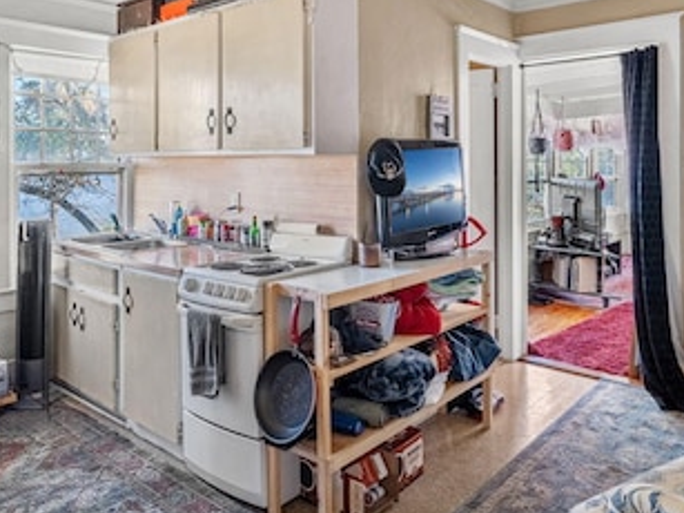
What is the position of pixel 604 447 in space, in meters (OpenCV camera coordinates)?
(1.28, 0.90, 3.06)

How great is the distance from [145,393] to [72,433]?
1.90 ft

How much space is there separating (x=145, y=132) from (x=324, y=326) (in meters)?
1.99

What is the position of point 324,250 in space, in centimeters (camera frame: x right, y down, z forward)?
(-9, -5, 295)

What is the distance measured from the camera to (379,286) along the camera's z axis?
2.44 meters

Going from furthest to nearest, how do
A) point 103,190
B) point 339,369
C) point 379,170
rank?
point 103,190
point 379,170
point 339,369

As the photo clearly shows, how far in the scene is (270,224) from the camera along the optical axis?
332 cm

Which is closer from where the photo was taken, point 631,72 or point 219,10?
point 219,10

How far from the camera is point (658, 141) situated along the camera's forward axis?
3.50m

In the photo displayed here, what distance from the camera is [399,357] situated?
263 cm

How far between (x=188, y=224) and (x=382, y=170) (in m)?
1.49

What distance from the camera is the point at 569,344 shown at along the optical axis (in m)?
4.73

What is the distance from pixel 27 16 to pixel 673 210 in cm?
413

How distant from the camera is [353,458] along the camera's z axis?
232 cm

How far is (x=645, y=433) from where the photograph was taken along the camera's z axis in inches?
126

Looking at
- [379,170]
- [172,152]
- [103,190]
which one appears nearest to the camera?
[379,170]

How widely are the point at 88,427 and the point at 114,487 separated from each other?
692 millimetres

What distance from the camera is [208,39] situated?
9.89 ft

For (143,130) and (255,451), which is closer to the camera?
(255,451)

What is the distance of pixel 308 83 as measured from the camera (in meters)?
2.61

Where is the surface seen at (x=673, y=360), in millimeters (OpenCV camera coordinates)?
(1899, 561, 3537)

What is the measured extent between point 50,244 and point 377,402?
2.29 m

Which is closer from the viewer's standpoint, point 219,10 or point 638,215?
point 219,10
